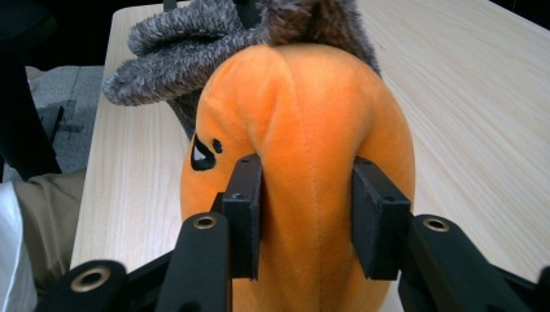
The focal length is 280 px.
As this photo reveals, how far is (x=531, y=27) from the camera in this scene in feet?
1.336

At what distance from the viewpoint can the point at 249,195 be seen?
7.1 cm

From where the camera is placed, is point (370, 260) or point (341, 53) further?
point (341, 53)

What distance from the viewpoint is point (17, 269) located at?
249mm

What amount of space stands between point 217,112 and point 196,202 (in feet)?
0.131

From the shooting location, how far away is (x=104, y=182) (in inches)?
8.94

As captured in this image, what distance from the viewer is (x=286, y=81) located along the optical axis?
84 mm

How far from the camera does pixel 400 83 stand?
0.316 metres

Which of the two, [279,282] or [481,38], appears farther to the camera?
[481,38]

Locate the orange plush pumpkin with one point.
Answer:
(305, 150)

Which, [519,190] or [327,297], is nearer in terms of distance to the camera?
[327,297]

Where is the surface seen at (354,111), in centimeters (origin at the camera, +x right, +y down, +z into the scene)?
(2.5, -1.4, 8.7)

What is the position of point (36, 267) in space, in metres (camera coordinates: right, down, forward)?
(-0.229, 0.107, 0.270)

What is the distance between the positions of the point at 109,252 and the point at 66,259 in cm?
14.3

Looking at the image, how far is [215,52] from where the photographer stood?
129 mm

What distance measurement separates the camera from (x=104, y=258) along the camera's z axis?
19.0 centimetres

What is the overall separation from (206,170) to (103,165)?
0.179 meters

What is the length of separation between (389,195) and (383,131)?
0.034 m
